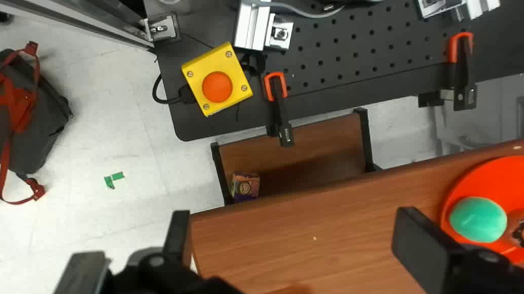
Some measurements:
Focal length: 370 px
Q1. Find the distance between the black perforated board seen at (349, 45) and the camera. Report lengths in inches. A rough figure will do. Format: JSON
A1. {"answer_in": 21}

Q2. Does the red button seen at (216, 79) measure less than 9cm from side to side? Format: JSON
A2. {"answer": true}

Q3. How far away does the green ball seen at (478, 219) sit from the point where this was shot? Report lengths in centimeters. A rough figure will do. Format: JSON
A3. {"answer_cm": 53}

